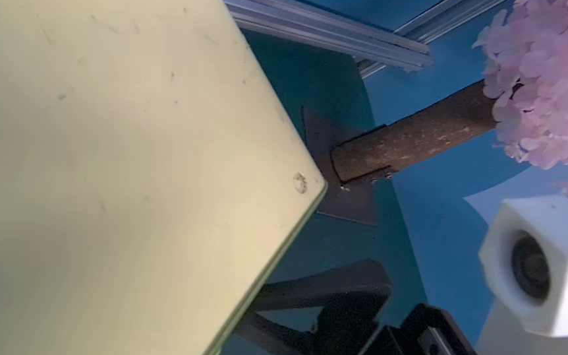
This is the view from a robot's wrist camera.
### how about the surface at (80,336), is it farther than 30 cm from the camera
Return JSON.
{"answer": false}

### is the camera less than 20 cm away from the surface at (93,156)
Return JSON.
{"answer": true}

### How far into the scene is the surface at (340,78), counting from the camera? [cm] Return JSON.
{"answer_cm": 71.4}

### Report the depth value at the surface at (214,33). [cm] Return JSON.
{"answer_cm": 19.1}

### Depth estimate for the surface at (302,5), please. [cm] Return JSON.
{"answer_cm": 54.7}

